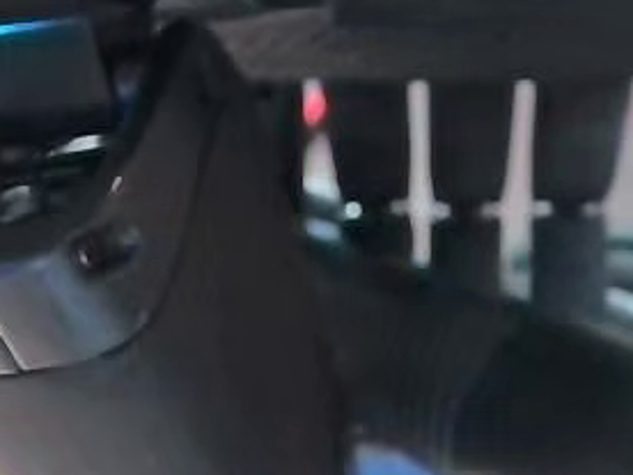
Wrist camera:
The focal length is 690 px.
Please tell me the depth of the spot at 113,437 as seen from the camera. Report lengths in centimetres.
6.5 cm
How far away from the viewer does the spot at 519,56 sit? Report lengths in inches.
3.3 in
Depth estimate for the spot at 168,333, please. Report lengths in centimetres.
6.3 cm
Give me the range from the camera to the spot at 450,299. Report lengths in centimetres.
11.4 cm
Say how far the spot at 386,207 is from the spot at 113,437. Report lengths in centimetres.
9.5 cm
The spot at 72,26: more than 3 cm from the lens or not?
yes
